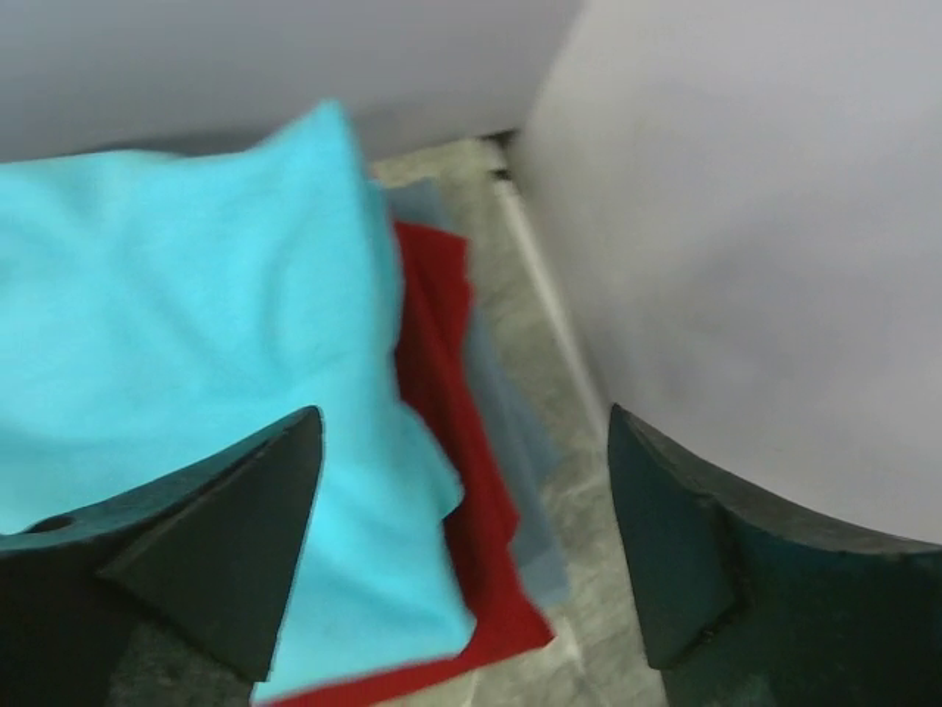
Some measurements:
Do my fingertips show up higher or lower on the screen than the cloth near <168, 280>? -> lower
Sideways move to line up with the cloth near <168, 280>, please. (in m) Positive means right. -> -0.100
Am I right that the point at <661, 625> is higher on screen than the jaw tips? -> no
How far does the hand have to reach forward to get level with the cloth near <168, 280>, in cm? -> 5.8
